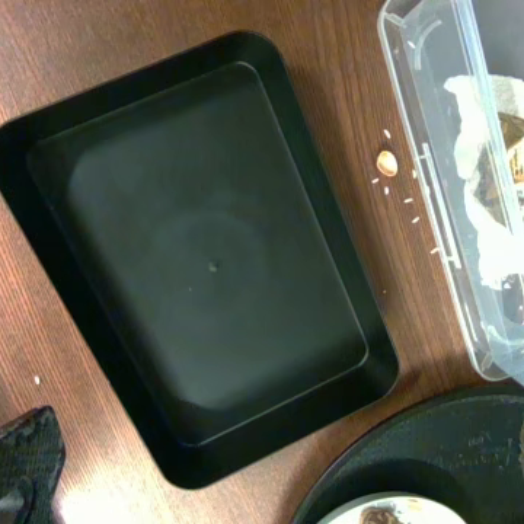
Q1. Could you estimate how far the shallow black tray located at <159, 175> is from the fingertips of the gripper? [centimeters]
A1. 26.9 cm.

